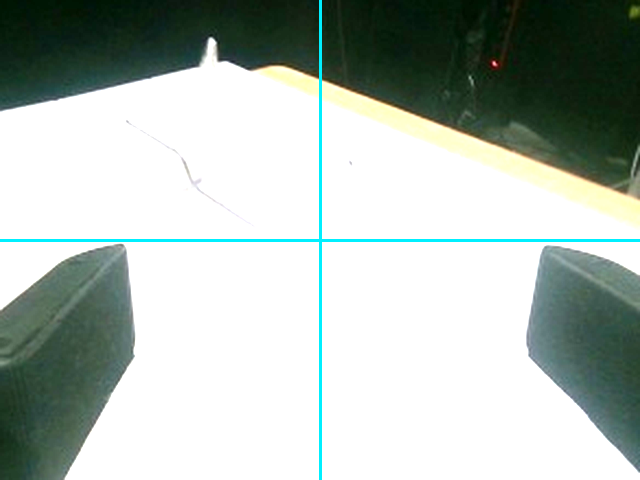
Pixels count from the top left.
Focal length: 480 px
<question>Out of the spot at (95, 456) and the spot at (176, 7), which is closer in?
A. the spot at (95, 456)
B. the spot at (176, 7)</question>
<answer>A. the spot at (95, 456)</answer>
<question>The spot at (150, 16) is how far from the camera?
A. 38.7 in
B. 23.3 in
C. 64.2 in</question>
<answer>A. 38.7 in</answer>
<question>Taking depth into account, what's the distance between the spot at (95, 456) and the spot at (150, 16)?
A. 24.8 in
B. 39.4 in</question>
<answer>B. 39.4 in</answer>
